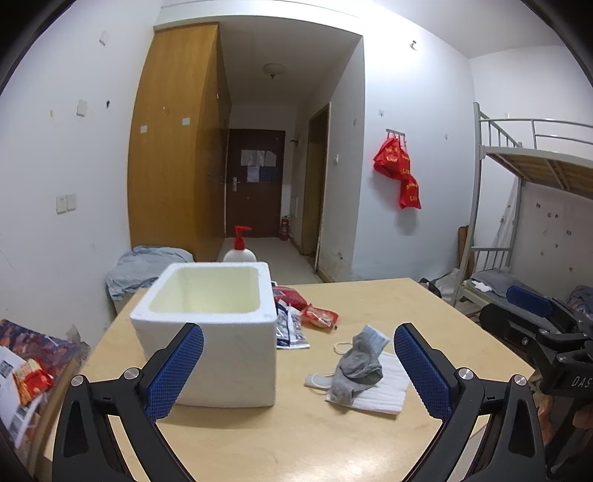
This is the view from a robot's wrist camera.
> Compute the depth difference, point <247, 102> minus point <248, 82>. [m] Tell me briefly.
0.90 metres more distance.
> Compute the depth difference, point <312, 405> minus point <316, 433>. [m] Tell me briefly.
0.05 metres more distance.
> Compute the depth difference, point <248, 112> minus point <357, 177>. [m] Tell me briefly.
1.78 metres more distance.
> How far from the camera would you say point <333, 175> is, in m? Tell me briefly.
Point <333, 175> sits about 2.19 metres away.
